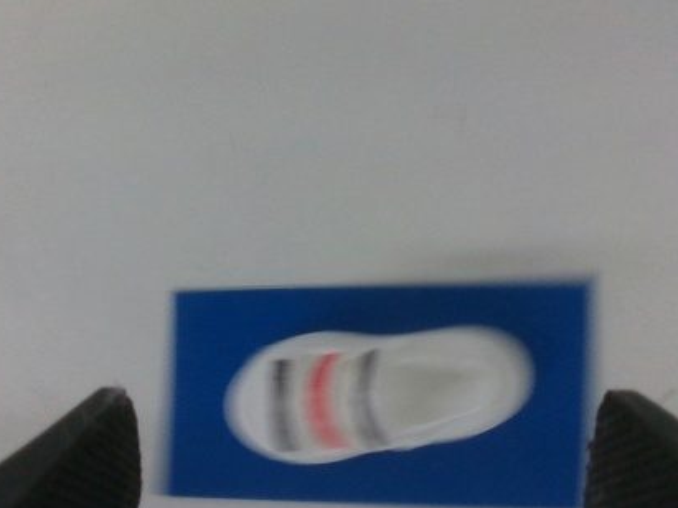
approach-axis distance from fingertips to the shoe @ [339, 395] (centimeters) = 18.0
